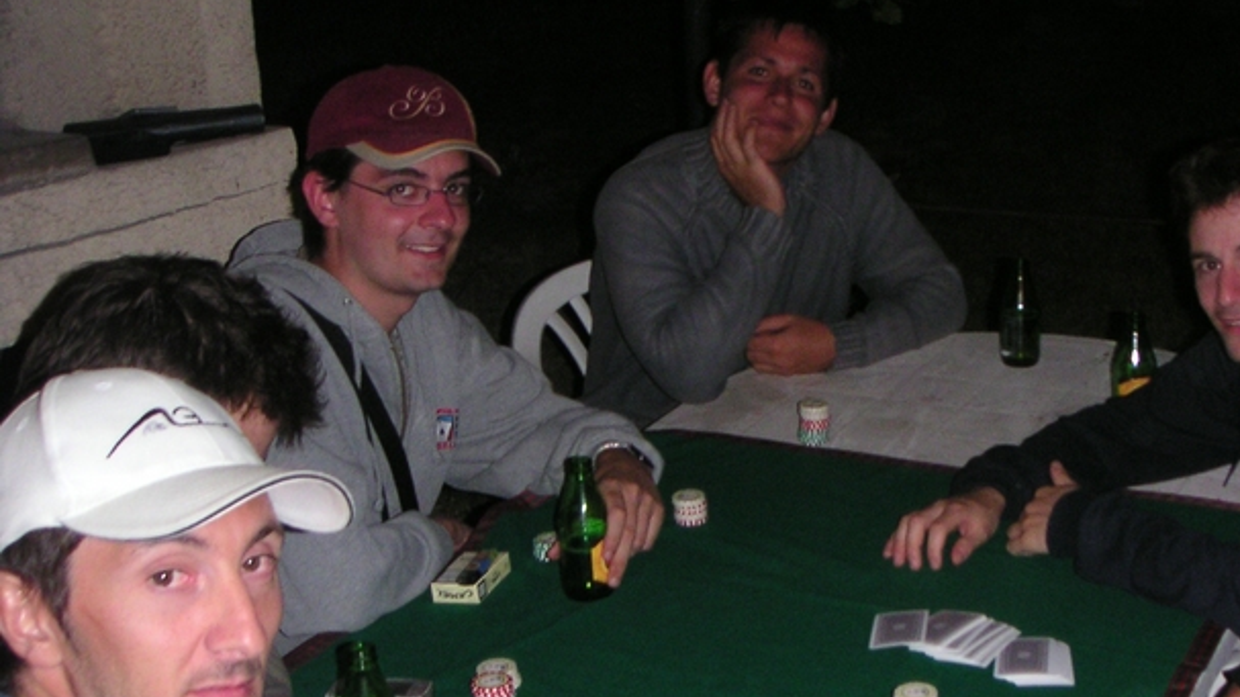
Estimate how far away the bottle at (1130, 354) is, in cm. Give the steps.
Edge pixels: (1131, 311), (1130, 393)
Physical size ≈ 11.2 cm
Size in pixels = √((1131 − 1130)² + (393 − 311)²) = 82 px
Focal length ≈ 1790 px
Distance = focal length × physical size / size in pixels = 1790 × 11.2 / 82 = 244.5 cm
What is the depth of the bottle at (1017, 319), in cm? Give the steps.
Edge pixels: (1019, 258), (1019, 367)
Physical size ≈ 16.5 cm
Size in pixels = 367 − 258 = 109 px
Distance = focal length × physical size / size in pixels = 1790 × 16.5 / 109 = 271.0 cm
